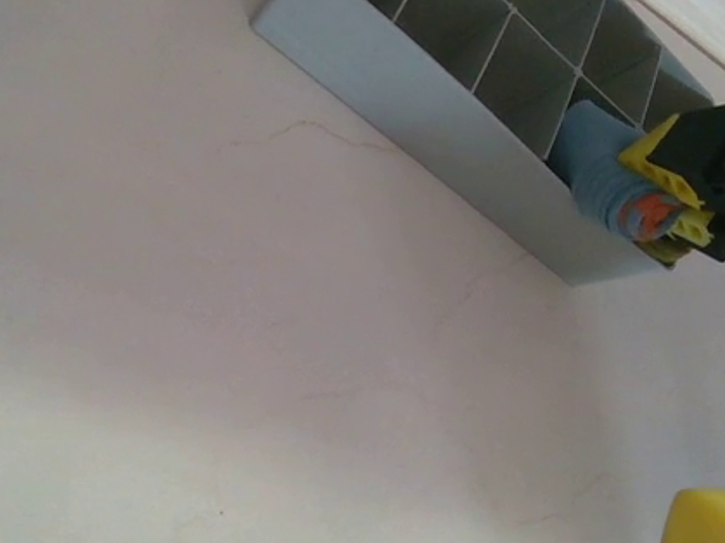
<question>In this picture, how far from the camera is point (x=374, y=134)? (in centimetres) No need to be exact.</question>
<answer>45 centimetres.</answer>
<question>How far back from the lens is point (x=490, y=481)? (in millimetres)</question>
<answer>440 millimetres.</answer>
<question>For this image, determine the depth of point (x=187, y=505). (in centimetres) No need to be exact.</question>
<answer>33 centimetres.</answer>
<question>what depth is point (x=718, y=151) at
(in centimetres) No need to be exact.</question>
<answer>35 centimetres.</answer>
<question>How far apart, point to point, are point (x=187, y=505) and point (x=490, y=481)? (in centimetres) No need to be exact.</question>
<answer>20 centimetres.</answer>
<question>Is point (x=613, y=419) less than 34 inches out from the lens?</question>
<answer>Yes.</answer>
